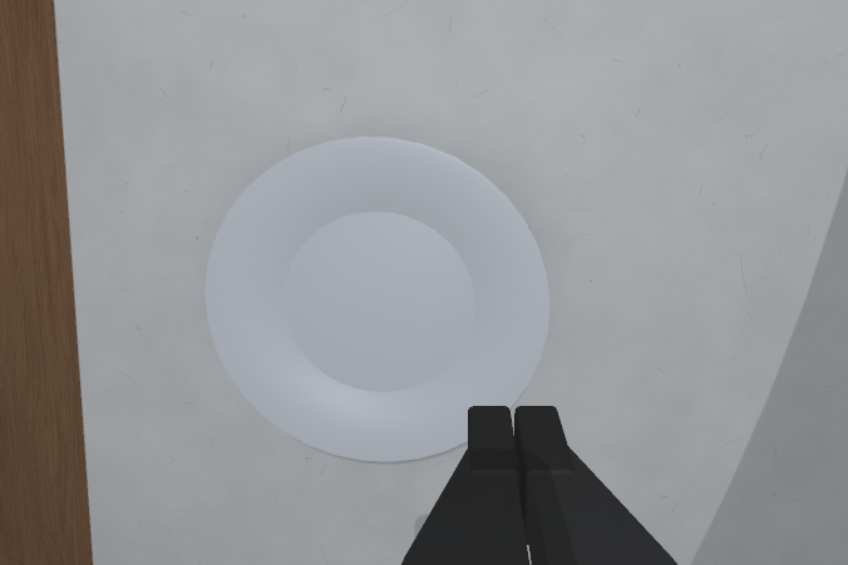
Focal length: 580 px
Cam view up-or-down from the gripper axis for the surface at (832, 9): Up
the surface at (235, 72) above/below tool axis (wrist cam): 8.6cm up
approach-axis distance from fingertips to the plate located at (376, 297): 24.6cm
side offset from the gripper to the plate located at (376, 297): 6.6cm left
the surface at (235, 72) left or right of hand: Left
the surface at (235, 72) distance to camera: 34.6cm
